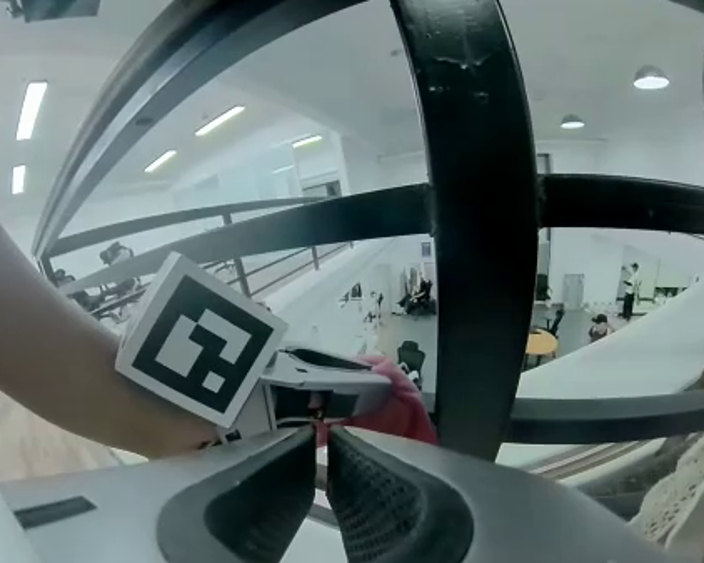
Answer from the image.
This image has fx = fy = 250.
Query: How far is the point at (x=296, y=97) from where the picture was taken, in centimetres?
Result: 261.0 cm
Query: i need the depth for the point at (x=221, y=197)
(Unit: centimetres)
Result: 579.5 cm
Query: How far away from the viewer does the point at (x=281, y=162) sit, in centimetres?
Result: 511.5 cm
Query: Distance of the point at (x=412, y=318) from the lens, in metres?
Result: 7.976 m
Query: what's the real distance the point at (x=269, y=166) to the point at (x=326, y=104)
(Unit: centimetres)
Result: 237.1 cm
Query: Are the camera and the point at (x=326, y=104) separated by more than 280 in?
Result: no
